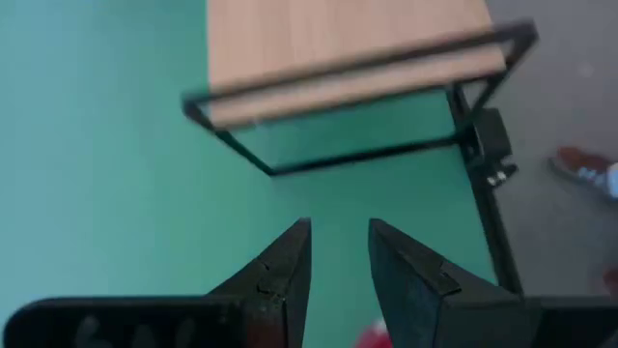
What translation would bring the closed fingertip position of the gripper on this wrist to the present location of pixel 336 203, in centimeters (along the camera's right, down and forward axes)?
(1.7, 1.0, 23.9)

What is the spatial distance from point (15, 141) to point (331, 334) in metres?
0.51

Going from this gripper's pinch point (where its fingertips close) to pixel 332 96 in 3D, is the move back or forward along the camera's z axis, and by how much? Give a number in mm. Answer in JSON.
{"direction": "forward", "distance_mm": 102}

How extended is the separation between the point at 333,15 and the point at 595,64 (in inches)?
57.02

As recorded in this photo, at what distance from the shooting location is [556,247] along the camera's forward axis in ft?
3.44

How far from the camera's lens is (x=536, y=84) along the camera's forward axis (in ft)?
3.90

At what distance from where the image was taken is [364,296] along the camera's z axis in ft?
1.05

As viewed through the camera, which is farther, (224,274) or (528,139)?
(528,139)

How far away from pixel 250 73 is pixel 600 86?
1468mm

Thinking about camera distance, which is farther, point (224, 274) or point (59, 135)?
point (59, 135)

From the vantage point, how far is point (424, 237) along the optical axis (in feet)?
1.06

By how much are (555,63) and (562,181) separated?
0.47 meters

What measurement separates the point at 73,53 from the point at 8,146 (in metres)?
0.16

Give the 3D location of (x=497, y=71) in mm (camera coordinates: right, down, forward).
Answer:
(117, -67, 195)

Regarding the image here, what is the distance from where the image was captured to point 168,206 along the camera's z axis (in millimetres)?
381

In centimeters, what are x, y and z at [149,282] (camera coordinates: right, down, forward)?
(-18.9, 12.3, 36.1)

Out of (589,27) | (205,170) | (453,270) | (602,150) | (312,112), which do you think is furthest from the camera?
(589,27)

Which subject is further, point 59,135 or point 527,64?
point 527,64

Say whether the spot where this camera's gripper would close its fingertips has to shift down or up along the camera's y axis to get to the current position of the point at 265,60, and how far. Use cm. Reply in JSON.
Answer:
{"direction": "up", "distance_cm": 10.6}

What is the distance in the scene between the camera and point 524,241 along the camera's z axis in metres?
1.07

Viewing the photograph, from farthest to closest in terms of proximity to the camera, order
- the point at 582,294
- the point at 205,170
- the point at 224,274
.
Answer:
the point at 582,294
the point at 205,170
the point at 224,274

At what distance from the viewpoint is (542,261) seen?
104.7 centimetres

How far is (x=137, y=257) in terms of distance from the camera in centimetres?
37.2

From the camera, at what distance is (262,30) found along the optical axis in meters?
0.24

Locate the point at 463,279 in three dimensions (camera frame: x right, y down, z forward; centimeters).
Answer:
(3.1, 2.1, 6.4)

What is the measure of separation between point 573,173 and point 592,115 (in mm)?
250

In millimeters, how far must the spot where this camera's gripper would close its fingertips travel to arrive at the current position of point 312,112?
125
